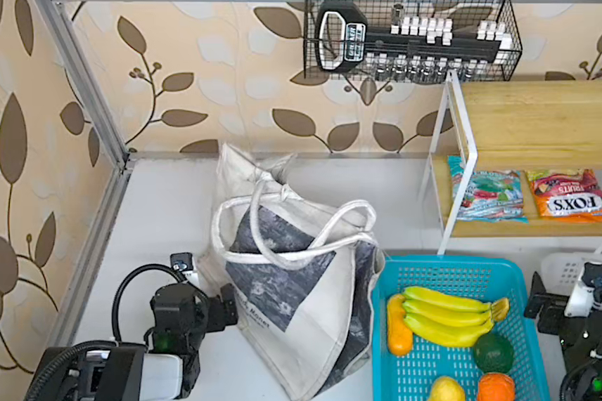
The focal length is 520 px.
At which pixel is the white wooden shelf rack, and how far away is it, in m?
(504, 123), 0.818 m
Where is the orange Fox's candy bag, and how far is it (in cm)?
(562, 196), 90.8 cm
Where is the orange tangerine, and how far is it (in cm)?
(496, 392), 81.8 cm
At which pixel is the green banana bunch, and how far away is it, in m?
(436, 317), 0.916 m
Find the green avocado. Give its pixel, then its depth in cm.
(493, 352), 85.6 cm
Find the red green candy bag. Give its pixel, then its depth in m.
(492, 196), 0.904 m
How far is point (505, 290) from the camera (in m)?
0.92
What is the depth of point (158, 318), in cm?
73.2
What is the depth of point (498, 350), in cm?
85.6
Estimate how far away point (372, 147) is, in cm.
125.9
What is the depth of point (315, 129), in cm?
121.8
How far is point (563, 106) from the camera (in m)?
0.84
